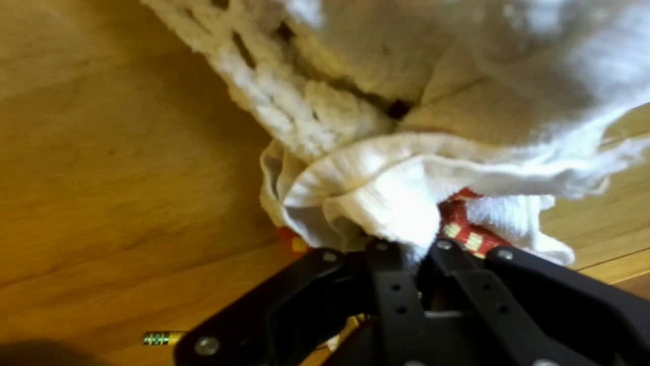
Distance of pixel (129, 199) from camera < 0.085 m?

no

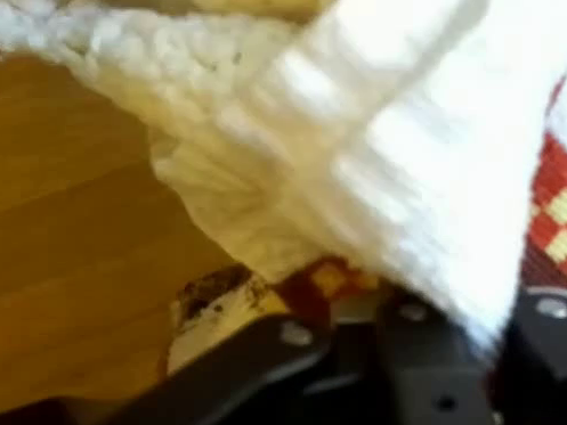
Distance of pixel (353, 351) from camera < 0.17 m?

yes

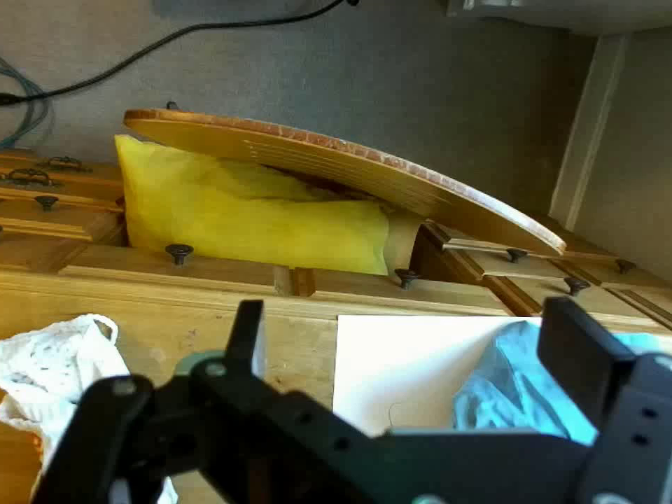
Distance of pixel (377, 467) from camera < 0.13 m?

yes

